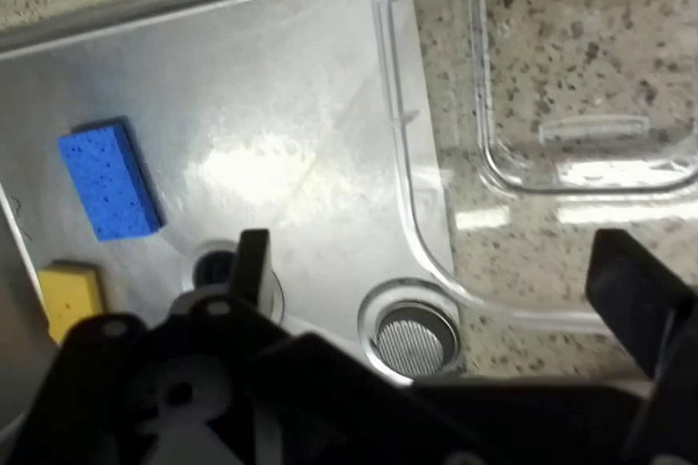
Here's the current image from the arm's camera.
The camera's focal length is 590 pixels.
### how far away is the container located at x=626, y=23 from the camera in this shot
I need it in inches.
It's 9.3 in away.

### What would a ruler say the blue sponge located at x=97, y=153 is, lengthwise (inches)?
Estimated 4.4 in.

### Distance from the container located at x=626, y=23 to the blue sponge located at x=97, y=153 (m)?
0.465 m or so.

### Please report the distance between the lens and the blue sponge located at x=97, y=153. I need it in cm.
Depth: 55.7 cm.

